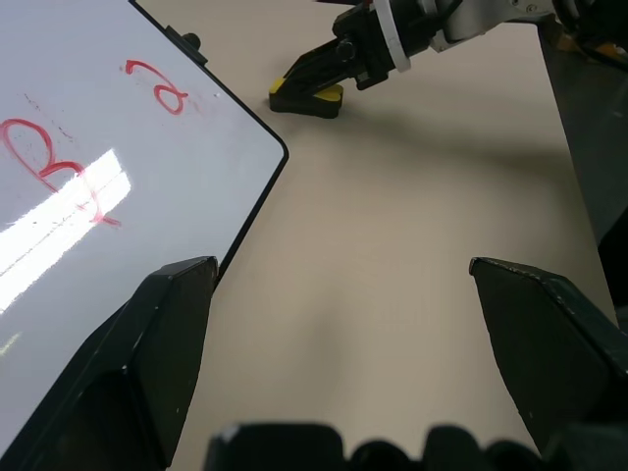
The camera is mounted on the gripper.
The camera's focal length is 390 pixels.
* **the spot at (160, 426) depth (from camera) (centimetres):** 6.7
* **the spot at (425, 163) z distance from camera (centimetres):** 32.0
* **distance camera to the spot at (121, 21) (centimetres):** 23.9
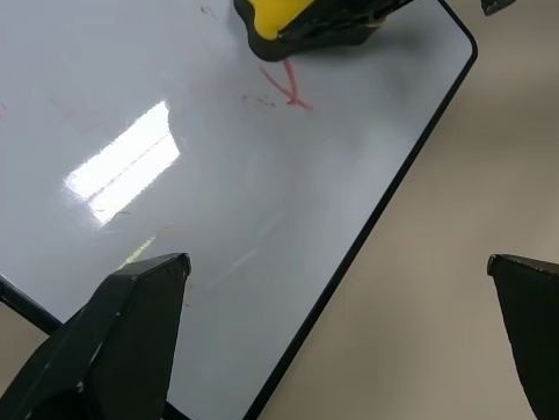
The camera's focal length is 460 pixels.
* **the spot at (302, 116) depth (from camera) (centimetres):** 21.6
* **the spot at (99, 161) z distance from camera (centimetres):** 16.8
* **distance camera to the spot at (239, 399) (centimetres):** 16.6
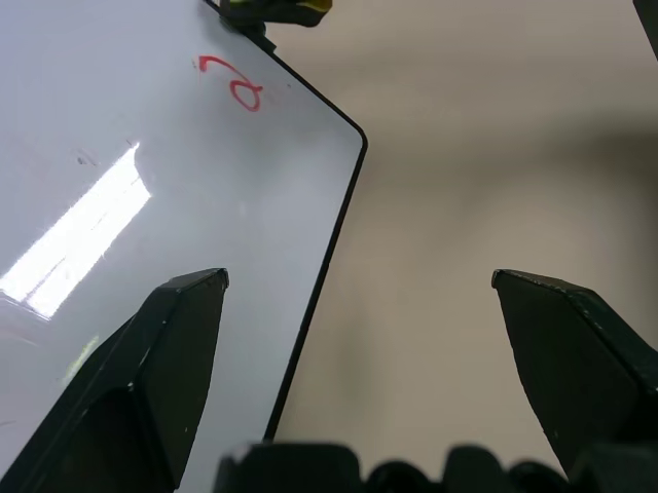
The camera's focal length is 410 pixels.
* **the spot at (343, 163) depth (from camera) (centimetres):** 26.6
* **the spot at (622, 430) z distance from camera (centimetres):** 6.1
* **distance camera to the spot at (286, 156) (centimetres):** 23.9
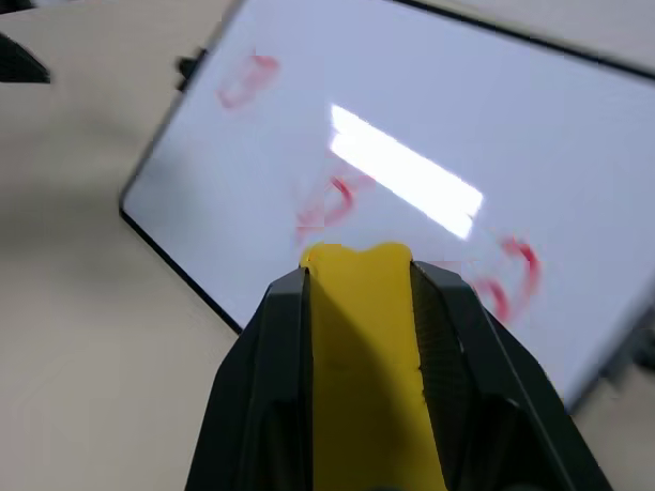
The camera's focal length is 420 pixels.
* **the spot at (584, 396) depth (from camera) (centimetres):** 16.0
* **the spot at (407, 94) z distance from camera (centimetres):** 20.6
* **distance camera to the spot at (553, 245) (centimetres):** 17.2
